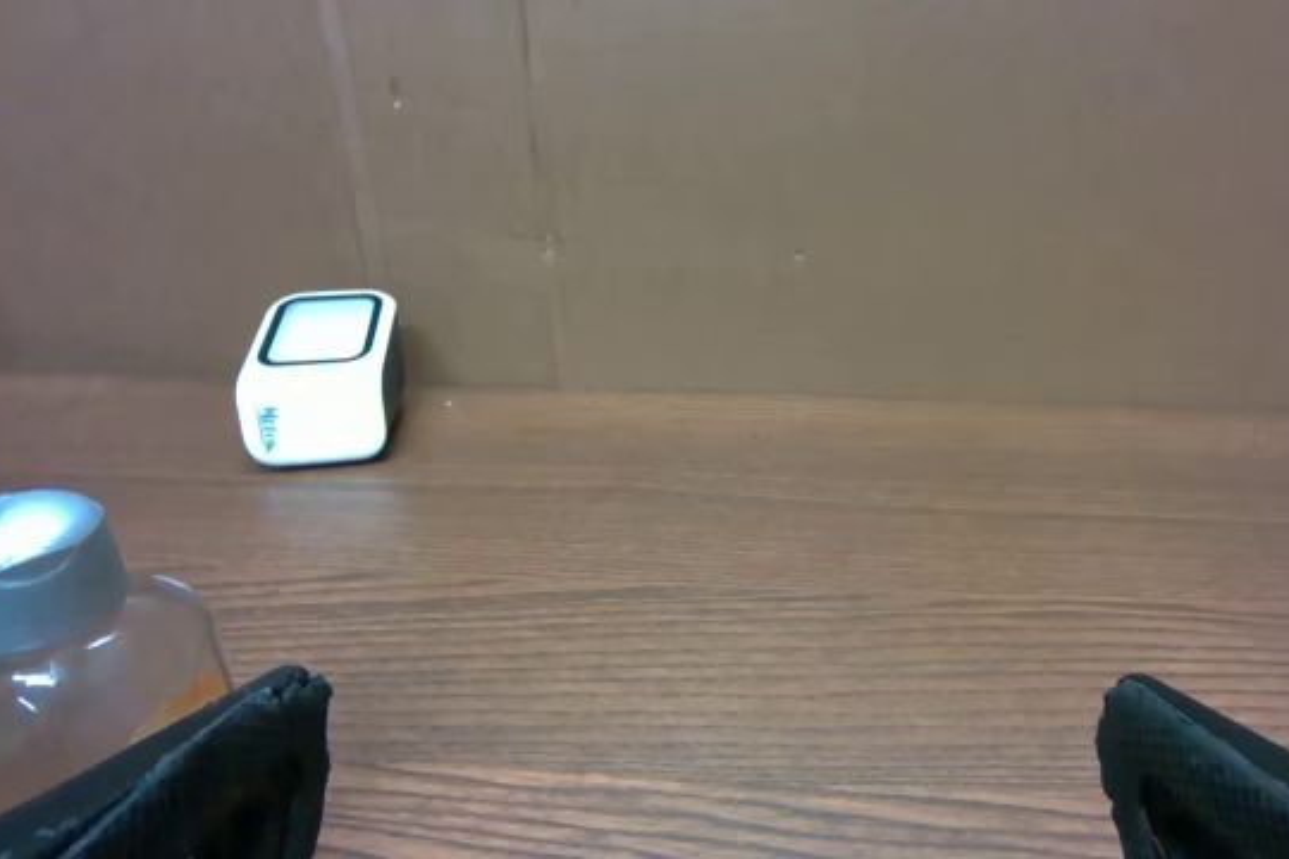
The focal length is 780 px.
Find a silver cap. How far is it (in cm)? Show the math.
Location: (51, 573)
Opposite edges: (52, 490), (52, 645)
Apparent size = 645 - 490 = 155 px
True size ≈ 3.5 cm
Distance = focal length * true size / apparent size = 780 * 3.5 / 155 = 17.6 cm
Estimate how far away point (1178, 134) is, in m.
0.536
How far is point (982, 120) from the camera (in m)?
0.541
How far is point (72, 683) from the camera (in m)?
0.174
